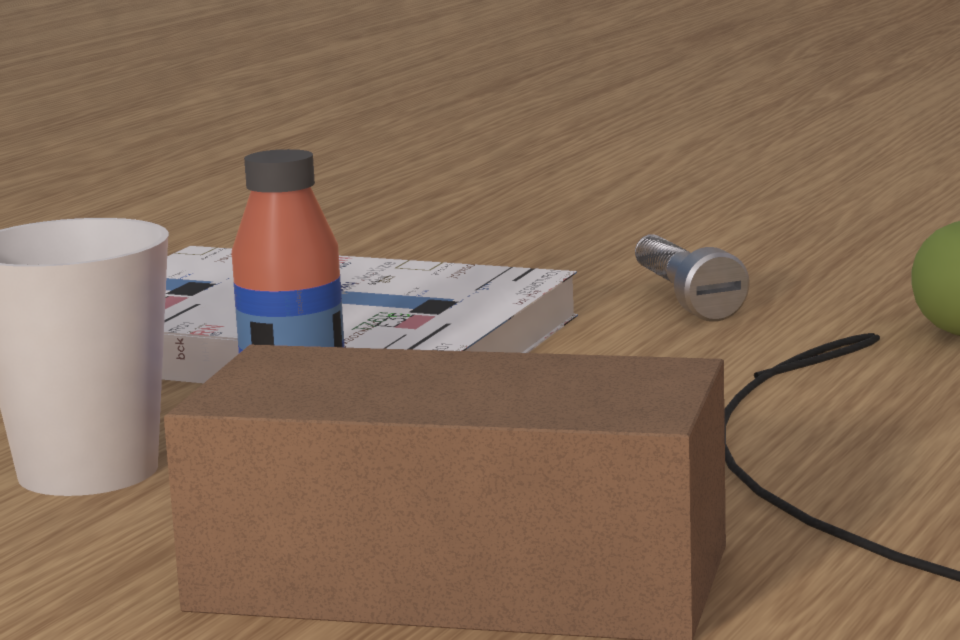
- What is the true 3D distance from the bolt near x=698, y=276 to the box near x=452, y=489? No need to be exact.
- Roughly 0.40 m.
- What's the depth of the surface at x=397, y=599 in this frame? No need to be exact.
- Roughly 0.77 m.
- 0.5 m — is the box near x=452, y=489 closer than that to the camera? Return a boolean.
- False
